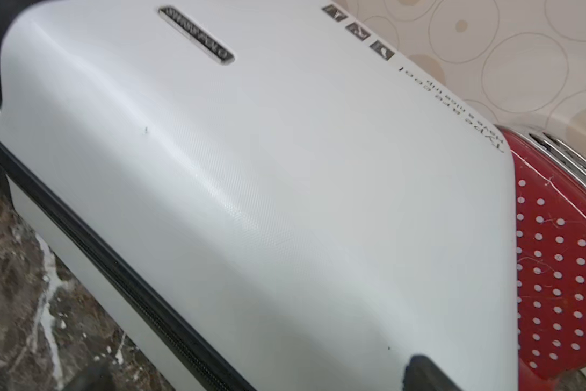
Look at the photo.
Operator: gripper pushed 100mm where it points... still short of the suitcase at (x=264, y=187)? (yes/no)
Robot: no
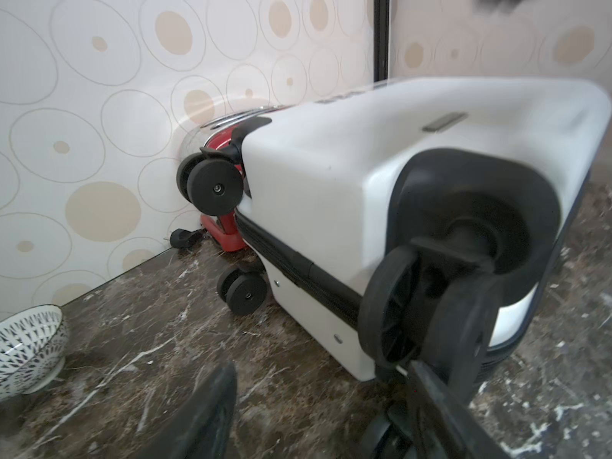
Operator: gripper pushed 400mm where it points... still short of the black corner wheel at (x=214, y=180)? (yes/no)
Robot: no
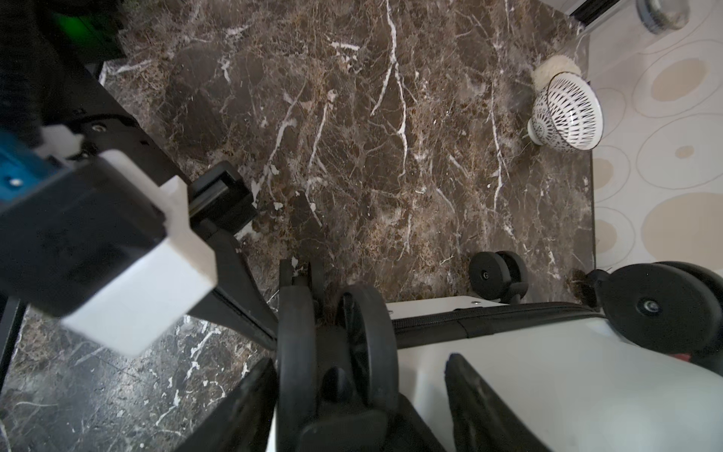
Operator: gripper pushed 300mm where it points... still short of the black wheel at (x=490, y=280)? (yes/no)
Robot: no
